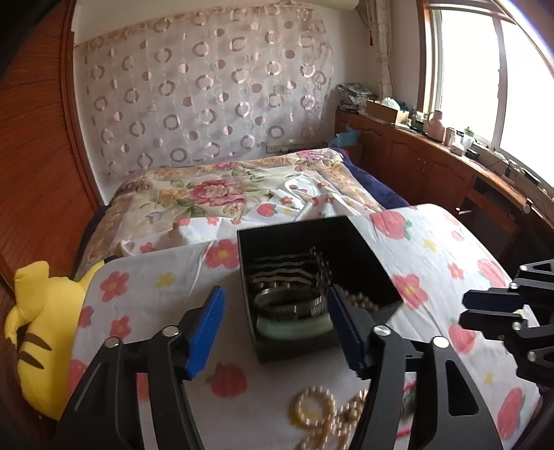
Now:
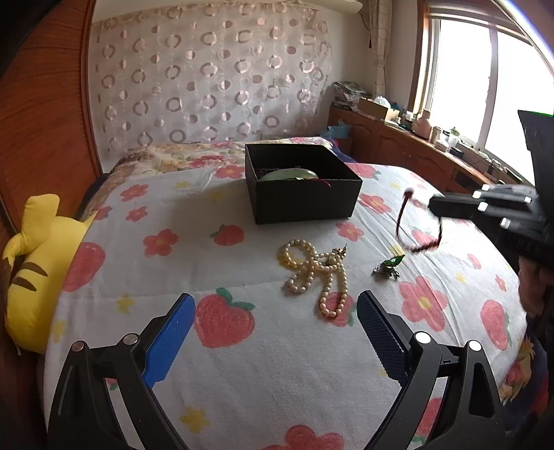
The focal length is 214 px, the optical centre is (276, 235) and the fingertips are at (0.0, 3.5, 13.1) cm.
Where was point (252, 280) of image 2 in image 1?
[259, 442]
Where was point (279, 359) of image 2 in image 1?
out of view
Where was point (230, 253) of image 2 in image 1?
[231, 409]
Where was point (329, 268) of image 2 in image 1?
[347, 427]
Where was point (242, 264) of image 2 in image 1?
[246, 424]
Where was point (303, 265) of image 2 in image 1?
[318, 427]
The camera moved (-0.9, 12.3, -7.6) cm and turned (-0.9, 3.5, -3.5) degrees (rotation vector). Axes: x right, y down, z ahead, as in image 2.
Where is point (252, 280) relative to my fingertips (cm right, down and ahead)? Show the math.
Same point in image 1: (259, 442)
Lens distortion: too large to triangulate
Depth by eye: about 18.5 cm
Right of the camera = (x - centre x) * depth / focal length = (252 - 276) * 18.5 / 214 = -2.1 cm
Down from the camera = (y - centre y) * depth / focal length = (280 - 235) * 18.5 / 214 = 3.9 cm
From the fingertips = (right, down, depth) - fingertips = (-2.1, 3.9, 18.5) - (0.0, 3.5, 13.1) = (-2.1, 0.4, 5.4) cm
Is that point where the fingertips would close? no
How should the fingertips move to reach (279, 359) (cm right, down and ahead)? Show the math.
Same point in image 1: out of view, so can't triangulate
Depth by eye: about 13.3 cm
Right of the camera: about 0.2 cm
Down from the camera: about 8.8 cm
From the fingertips = (right, down, depth) - fingertips = (0.2, 8.8, 13.3) - (0.0, 3.5, 13.1) = (0.2, 5.3, 0.2) cm
Is that point where the fingertips would close? no
